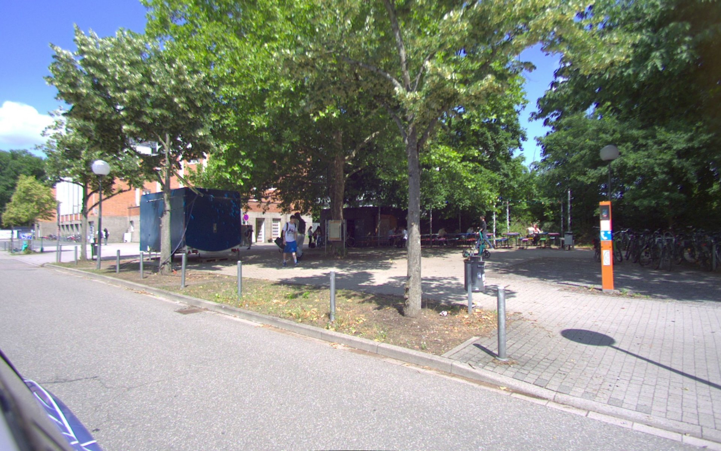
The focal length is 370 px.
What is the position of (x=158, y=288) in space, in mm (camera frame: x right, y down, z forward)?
(-4831, 1542, 9205)

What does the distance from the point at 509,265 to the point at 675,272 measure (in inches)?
161

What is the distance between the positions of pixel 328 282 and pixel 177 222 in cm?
862

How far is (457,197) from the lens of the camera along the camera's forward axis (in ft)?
74.1

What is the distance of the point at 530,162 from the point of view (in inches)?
1213

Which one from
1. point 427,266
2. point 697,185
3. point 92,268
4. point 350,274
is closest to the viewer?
point 350,274

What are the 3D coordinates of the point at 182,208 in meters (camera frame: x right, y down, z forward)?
(-6.78, -0.61, 14.76)

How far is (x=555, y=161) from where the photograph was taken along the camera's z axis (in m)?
29.5

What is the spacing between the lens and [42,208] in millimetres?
27720

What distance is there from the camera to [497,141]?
79.3ft

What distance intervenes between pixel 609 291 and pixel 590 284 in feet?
1.96

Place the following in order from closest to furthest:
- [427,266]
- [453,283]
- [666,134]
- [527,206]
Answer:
1. [453,283]
2. [427,266]
3. [666,134]
4. [527,206]

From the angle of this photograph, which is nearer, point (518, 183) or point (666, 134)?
point (666, 134)

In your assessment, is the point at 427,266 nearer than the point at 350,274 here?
No

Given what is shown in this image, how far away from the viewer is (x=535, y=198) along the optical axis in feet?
82.2

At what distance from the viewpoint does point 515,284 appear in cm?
826

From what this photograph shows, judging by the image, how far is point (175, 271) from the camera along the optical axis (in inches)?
462

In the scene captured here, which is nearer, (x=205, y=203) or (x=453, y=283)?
(x=453, y=283)

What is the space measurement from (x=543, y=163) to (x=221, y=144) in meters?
27.0

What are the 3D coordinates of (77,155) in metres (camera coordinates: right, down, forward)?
(-12.36, -3.00, 16.69)

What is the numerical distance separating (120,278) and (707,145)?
81.7ft

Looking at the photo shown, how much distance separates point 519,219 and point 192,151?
23.0m

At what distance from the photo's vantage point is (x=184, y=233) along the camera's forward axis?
1461cm
